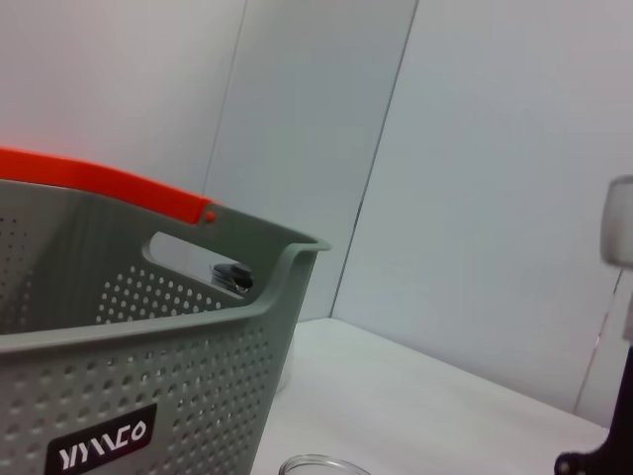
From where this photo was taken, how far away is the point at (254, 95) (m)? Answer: 0.690 m.
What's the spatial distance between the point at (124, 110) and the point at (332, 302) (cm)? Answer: 55.3 cm.
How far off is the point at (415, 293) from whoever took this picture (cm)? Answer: 95.4 cm.
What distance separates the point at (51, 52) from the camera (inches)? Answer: 18.6 in.
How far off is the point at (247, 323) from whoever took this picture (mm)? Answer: 334 mm.
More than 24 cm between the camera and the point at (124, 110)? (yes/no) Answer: Yes.
